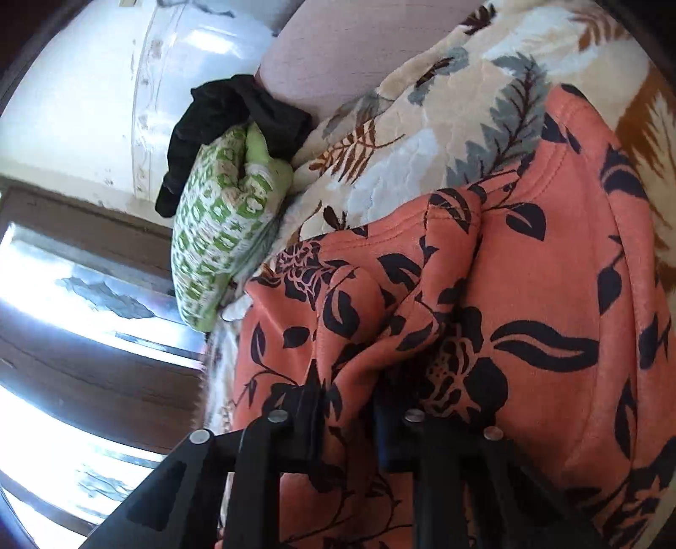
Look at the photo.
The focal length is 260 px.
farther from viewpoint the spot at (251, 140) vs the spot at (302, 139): The spot at (251, 140).
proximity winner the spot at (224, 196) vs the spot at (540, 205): The spot at (540, 205).
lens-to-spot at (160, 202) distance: 46.4 centimeters.
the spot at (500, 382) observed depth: 7.7 centimeters.
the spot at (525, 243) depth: 8.3 centimeters.
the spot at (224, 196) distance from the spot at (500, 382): 38.5 centimeters.
